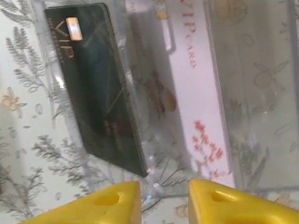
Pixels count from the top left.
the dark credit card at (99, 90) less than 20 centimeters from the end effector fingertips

Yep.

